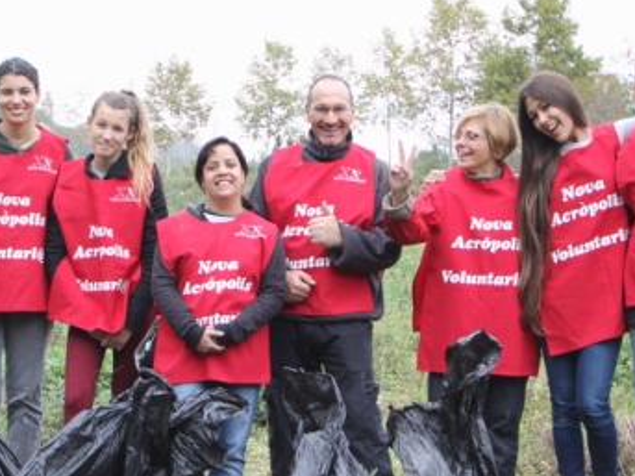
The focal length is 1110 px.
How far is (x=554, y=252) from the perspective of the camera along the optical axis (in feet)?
13.9

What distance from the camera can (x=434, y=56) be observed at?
110ft

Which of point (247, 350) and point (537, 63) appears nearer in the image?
point (247, 350)

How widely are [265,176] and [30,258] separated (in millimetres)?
1005

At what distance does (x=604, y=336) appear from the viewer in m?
4.07

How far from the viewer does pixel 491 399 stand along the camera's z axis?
428 cm

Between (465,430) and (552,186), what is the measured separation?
1092 millimetres

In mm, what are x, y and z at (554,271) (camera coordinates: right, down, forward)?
(904, 128, 4216)

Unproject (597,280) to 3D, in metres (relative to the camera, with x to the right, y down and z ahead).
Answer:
(1.05, 0.16, 4.14)

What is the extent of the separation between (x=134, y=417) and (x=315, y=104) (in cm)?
152

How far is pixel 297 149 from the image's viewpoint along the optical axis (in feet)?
15.0

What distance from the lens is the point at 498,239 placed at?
14.1ft

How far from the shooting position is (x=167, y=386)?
3579 millimetres

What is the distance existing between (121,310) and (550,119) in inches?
73.2

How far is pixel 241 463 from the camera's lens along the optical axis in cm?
420

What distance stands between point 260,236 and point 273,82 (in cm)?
3131

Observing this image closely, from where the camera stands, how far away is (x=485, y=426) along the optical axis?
3.97 meters

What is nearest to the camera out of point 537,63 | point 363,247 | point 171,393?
point 171,393

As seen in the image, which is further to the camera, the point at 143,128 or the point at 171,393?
the point at 143,128

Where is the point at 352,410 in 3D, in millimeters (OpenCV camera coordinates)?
(140, 687, 4393)

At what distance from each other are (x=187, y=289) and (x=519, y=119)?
1445mm

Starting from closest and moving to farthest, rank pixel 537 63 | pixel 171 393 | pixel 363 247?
pixel 171 393
pixel 363 247
pixel 537 63
